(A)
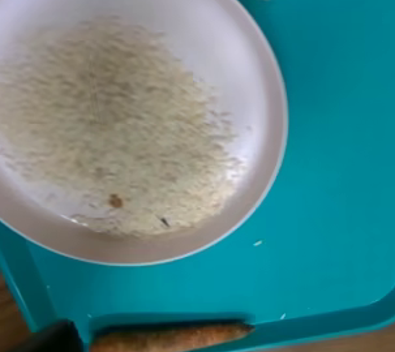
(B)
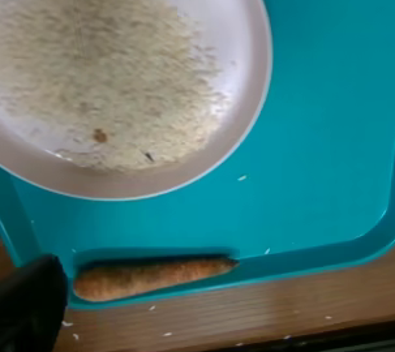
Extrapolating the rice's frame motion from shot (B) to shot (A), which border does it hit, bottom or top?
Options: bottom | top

bottom

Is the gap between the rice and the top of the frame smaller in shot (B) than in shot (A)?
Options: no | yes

yes

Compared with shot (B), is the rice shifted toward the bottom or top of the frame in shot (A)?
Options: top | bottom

bottom

